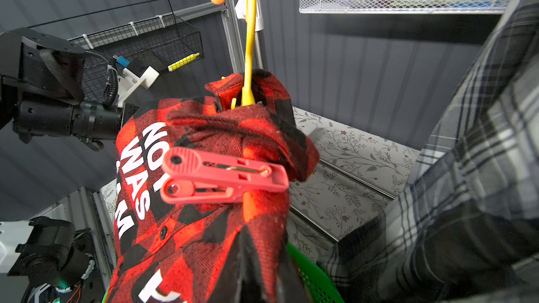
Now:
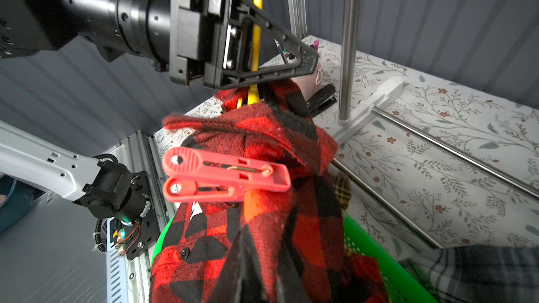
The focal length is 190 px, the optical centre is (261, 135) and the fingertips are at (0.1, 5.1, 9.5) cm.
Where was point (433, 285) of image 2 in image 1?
[329, 272]
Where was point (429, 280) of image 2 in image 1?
[327, 269]
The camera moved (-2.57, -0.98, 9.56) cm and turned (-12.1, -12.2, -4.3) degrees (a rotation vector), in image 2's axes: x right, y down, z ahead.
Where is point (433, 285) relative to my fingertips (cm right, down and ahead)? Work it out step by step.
Same point in image 1: (329, 272)
Lens distortion: small
With the camera's turn undone = (329, 272) rotated by (12.1, 12.2, 4.3) degrees = (358, 233)
Disparity in x = 358 - 433 = -75 px
Pixels from centre = 358 - 261 = 97 px
Depth = (focal length * move right - pixels from centre * move ahead) / disparity = (190 * (-2.57) - 97 * 9.56) / (-75) = (-488.3 - 927.32) / (-75) = -1415.62 / (-75) = 18.9 cm
Right of the camera ~ 17.2 cm
Down from the camera ~ 13.9 cm
From the fingertips = (right, down, depth) - fingertips = (17.2, 13.9, 18.9) - (0.1, 5.1, 9.5) = (17.1, 8.8, 9.4) cm
Is that point where the fingertips would close? no
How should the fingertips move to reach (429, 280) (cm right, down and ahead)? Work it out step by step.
Same point in image 1: (327, 269)
Lens distortion: small
With the camera's turn undone = (327, 269) rotated by (12.1, 12.2, 4.3) degrees = (356, 230)
Disparity in x = 356 - 429 = -73 px
Pixels from centre = 356 - 261 = 95 px
Depth = (focal length * move right - pixels from centre * move ahead) / disparity = (190 * (-2.57) - 95 * 9.56) / (-73) = (-488.3 - 908.2) / (-73) = -1396.5 / (-73) = 19.1 cm
Right of the camera ~ 17.0 cm
Down from the camera ~ 13.6 cm
From the fingertips = (right, down, depth) - fingertips = (17.0, 13.6, 19.1) - (0.1, 5.1, 9.5) = (16.9, 8.5, 9.6) cm
Is that point where the fingertips would close? no
